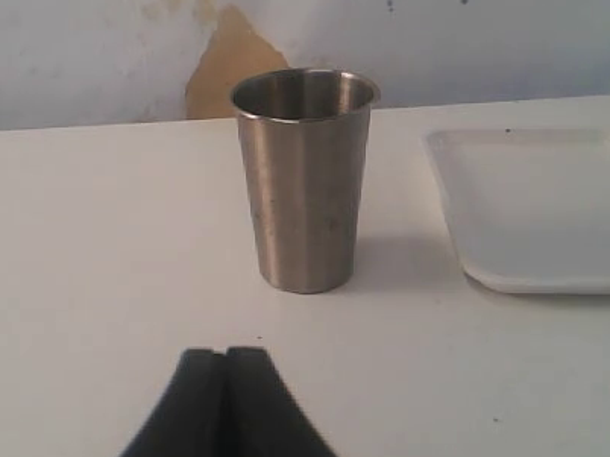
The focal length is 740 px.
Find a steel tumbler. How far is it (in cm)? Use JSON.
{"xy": [304, 179], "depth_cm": 42.3}
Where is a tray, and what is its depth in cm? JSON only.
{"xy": [554, 213], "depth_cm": 53.9}
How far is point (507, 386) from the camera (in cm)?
38.9
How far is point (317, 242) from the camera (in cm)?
44.8
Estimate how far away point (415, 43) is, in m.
0.75
